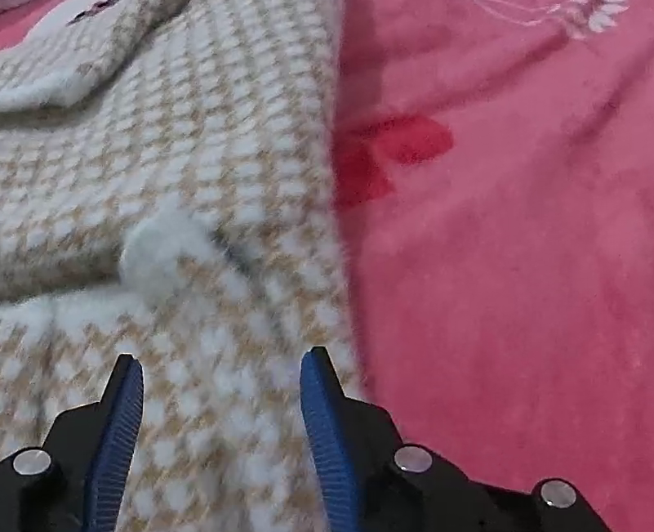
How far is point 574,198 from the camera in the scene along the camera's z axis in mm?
177

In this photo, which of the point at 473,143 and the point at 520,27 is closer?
the point at 473,143

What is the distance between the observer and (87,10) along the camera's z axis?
0.369m

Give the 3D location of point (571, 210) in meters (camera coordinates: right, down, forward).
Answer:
(0.094, -0.019, 0.174)

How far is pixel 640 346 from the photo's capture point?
141 mm

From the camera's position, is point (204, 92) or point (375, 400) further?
point (204, 92)

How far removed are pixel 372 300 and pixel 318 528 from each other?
77 mm

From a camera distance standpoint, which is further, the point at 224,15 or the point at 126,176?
the point at 224,15

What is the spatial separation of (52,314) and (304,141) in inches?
4.41

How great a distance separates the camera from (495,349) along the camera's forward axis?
15.1cm

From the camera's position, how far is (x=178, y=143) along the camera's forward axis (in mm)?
188

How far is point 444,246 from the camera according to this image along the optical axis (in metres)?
0.175

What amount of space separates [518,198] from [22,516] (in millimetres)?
182

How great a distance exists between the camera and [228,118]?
0.193 metres

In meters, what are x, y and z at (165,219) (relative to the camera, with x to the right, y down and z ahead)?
(-0.050, -0.015, 0.151)

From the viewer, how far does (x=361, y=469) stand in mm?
79

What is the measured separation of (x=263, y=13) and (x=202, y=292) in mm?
146
